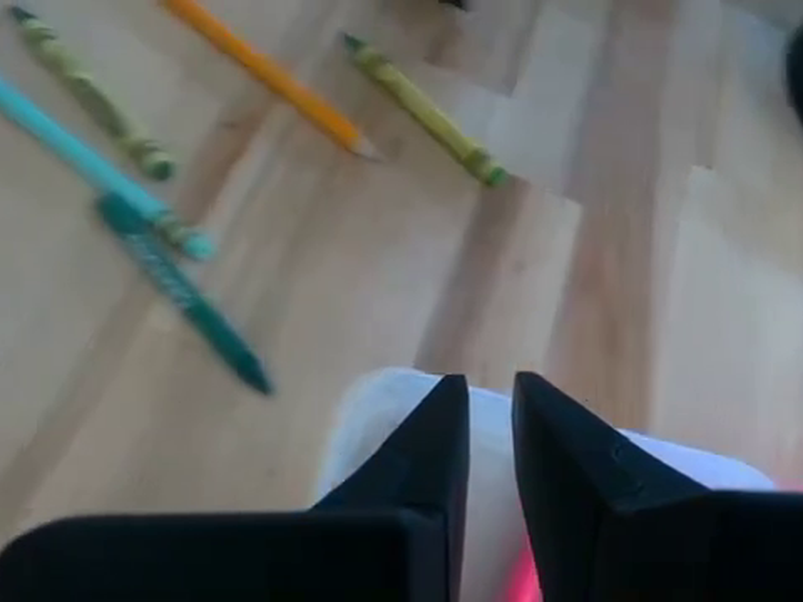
With a barrier placed midway between the teal pen located at [57, 142] and the orange pencil located at [266, 77], which side of it in the image, left or right, would the arm reach to grab the orange pencil located at [266, 77]?

right

Suppose the teal pen located at [57, 142] and the orange pencil located at [266, 77] switched positions. On which side of the orange pencil located at [266, 77] would the teal pen located at [57, 142] then be, left or right?

right

